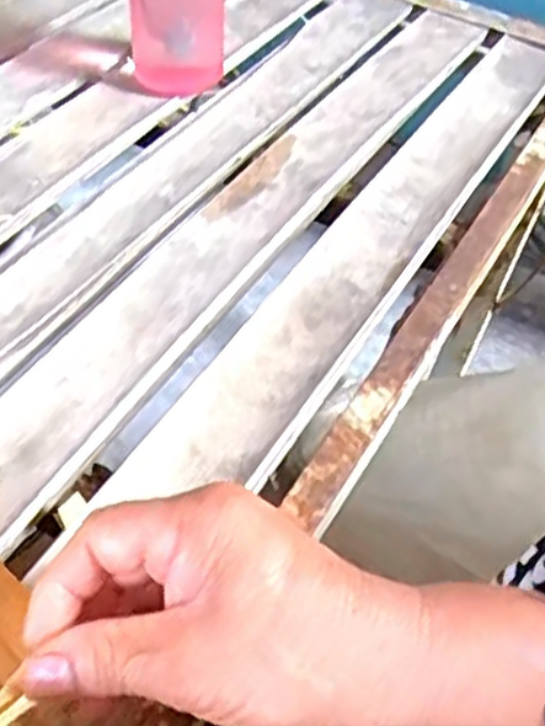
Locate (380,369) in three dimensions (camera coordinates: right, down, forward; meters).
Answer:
(0.059, 0.003, 0.473)

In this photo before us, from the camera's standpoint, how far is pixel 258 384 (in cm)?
45.1

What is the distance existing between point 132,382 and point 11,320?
8.1 cm

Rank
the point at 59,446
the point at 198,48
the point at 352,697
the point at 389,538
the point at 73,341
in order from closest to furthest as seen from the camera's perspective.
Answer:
the point at 352,697 < the point at 59,446 < the point at 73,341 < the point at 198,48 < the point at 389,538

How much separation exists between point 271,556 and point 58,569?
0.234ft

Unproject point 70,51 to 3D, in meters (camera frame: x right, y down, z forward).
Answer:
(-0.154, -0.238, 0.642)

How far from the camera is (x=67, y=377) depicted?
0.443 metres

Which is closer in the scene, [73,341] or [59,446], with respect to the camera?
[59,446]

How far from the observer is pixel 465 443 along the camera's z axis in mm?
650

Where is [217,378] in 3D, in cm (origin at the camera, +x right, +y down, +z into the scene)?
(-2.9, 0.8, 45.1)

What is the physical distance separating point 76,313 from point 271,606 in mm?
265

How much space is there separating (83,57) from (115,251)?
0.718 ft

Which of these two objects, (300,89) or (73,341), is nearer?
(73,341)

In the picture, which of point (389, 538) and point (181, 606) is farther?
point (389, 538)

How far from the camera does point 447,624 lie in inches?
10.57

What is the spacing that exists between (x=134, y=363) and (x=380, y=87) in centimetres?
32.6

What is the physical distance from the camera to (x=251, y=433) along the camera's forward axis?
428 mm

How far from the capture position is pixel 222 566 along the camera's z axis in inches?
10.33

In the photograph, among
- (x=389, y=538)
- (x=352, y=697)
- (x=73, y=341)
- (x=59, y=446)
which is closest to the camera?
(x=352, y=697)

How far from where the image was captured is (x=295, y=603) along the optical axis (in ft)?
0.849

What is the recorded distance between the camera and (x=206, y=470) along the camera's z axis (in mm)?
419

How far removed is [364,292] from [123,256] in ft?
0.471

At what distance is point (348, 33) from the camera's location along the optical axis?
27.35 inches
